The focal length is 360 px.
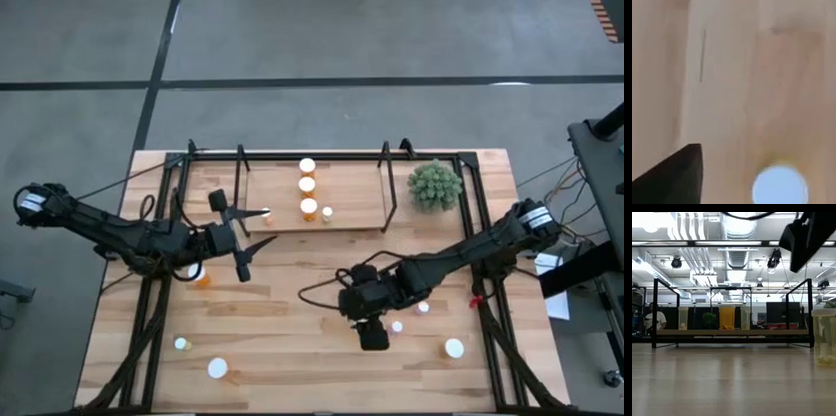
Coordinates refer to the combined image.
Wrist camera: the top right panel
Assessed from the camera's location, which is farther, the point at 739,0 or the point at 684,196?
the point at 739,0

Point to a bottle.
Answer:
(780, 194)

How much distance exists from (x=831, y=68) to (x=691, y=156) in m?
0.15

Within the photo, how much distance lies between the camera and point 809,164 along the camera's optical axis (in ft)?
0.72

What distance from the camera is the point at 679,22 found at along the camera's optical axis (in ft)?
0.79

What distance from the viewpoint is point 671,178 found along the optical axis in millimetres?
81

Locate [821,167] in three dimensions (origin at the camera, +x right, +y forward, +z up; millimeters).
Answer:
(55, 219, -41)

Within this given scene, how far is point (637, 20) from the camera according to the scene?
0.802 ft

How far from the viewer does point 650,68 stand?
0.791ft

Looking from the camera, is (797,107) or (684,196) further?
(797,107)

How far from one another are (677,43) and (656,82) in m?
0.03

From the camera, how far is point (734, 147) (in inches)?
9.01

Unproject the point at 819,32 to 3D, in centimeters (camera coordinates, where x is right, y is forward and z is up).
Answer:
(5.5, 22.4, 4.4)

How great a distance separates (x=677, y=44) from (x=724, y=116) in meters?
0.06

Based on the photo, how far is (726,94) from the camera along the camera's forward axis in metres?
0.23

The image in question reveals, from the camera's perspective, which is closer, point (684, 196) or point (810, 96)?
point (684, 196)

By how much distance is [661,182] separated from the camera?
0.08 m

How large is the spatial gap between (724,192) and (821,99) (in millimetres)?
85
